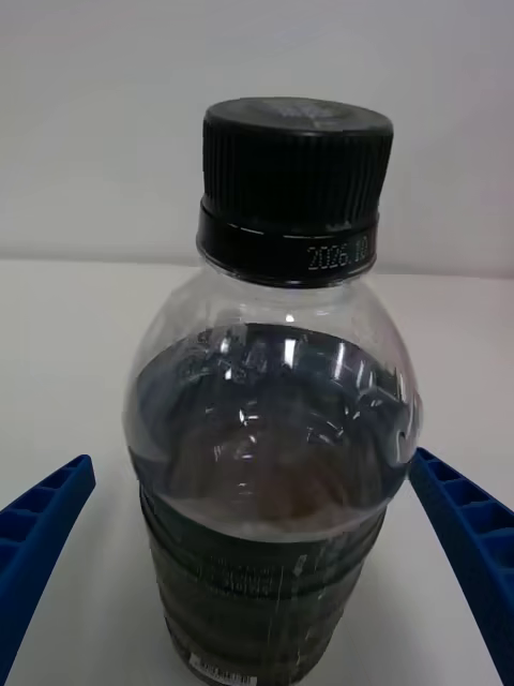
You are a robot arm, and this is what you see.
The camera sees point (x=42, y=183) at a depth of 35.7 cm.
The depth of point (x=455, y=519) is 11.1 cm.
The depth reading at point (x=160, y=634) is 15.8 cm.
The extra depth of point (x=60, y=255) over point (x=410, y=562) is 21.2 cm.
